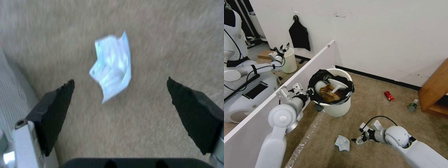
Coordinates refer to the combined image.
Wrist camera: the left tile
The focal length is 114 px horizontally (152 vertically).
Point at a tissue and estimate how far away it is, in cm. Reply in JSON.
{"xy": [112, 67], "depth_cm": 28.3}
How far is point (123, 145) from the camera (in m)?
0.276
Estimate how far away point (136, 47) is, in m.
0.293
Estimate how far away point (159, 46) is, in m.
0.282
